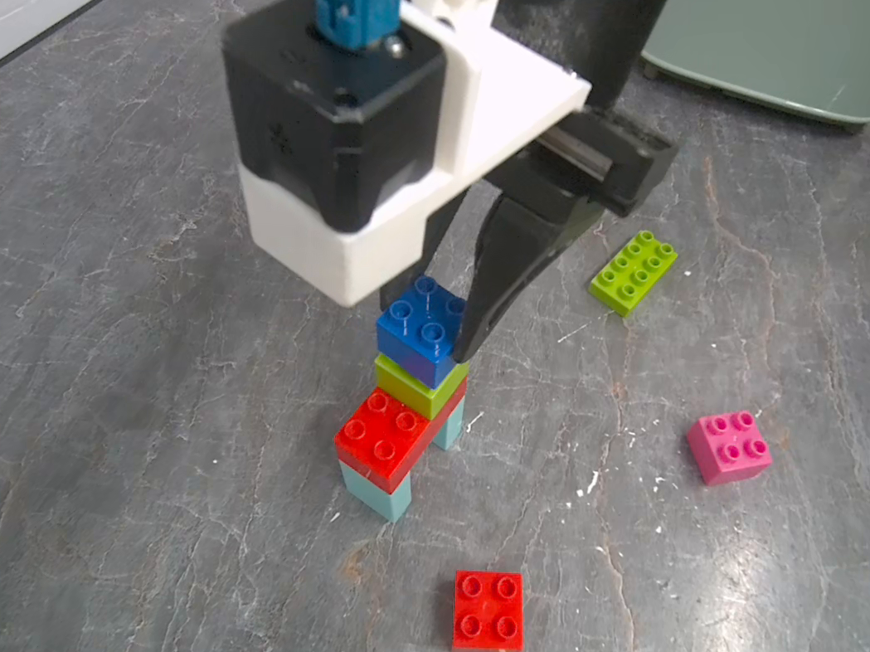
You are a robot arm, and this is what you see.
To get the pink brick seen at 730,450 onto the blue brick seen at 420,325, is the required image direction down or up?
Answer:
up
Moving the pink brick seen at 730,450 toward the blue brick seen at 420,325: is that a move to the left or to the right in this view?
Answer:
left
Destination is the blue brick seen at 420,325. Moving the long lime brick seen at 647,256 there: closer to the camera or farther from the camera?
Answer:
closer
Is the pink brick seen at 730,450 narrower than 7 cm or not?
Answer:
Yep
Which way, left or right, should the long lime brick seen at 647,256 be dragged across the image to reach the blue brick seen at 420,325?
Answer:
left
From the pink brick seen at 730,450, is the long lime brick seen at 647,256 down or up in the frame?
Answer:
up
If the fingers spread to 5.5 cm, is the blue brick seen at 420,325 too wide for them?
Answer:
Nope
